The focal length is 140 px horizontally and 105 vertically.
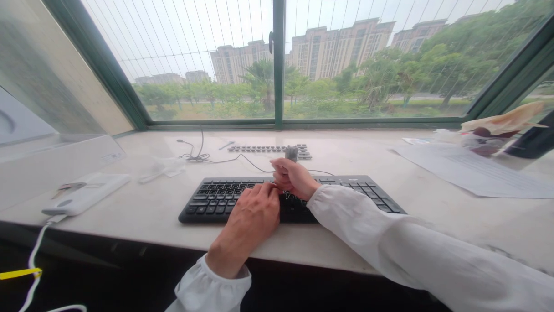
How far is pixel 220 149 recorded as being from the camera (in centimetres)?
58.6

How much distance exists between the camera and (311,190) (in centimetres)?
24.6

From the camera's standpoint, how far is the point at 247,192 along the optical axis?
10.50 inches

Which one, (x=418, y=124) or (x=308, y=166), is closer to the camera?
(x=308, y=166)

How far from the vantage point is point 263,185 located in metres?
0.272

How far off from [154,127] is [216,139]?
59.3 centimetres

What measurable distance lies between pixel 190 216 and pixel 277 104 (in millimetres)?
689

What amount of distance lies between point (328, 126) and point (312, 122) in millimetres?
101

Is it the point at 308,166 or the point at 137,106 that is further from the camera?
the point at 137,106

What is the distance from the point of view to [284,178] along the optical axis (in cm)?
27.5

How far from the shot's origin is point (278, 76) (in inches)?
24.99

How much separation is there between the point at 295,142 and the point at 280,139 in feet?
0.261

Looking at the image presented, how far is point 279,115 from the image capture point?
756 mm

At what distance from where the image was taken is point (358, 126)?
2.719ft

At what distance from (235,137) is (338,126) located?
1.908ft

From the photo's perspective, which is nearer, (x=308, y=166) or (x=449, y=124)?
(x=308, y=166)

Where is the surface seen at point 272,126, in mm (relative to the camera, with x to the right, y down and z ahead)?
(-33, -252, 912)

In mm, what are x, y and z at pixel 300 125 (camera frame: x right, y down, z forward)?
(131, -228, 826)

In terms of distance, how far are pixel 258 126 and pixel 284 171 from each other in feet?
2.342

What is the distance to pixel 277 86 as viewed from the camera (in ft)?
2.179

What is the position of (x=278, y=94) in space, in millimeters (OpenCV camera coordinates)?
(6, -382, 675)
